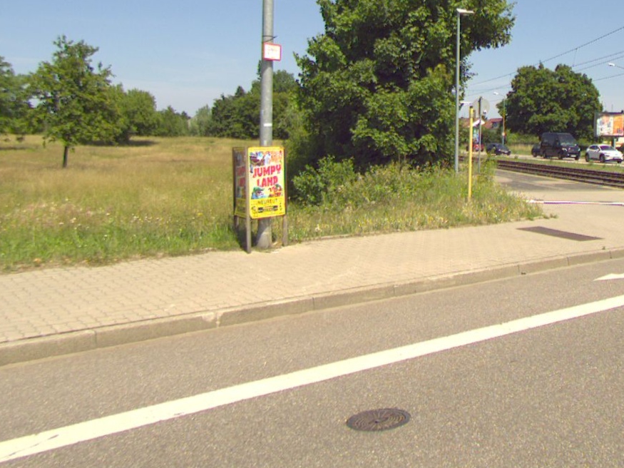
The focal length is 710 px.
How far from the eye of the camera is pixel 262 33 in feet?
29.2

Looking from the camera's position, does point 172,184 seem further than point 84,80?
No

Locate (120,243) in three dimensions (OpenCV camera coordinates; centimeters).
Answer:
(-221, 9, 852)

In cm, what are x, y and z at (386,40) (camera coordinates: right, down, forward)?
(254, -627, 2327)

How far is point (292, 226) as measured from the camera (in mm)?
10034

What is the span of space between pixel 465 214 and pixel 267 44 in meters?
4.71

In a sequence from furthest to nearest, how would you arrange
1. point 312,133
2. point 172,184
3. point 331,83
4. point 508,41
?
point 172,184
point 312,133
point 508,41
point 331,83

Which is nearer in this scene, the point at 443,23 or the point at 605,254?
the point at 605,254

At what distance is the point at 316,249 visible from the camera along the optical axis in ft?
29.4

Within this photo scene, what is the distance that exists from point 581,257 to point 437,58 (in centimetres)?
1502

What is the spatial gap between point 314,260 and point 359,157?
16.5m

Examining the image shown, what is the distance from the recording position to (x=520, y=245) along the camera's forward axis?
9.49 meters

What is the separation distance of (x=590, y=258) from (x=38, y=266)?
6685mm

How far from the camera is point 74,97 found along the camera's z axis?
4364 cm

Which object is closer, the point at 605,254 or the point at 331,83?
the point at 605,254

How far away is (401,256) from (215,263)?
7.35 feet

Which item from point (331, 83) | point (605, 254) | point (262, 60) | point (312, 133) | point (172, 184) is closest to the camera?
point (262, 60)

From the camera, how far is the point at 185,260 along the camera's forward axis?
8.25 meters

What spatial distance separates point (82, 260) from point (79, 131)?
1495 inches

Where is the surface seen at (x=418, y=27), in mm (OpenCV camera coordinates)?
(3454, -6420, 22232)

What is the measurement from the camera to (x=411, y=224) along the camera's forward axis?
1086cm

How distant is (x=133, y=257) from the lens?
8237 millimetres

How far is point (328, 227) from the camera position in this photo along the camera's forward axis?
10.3m
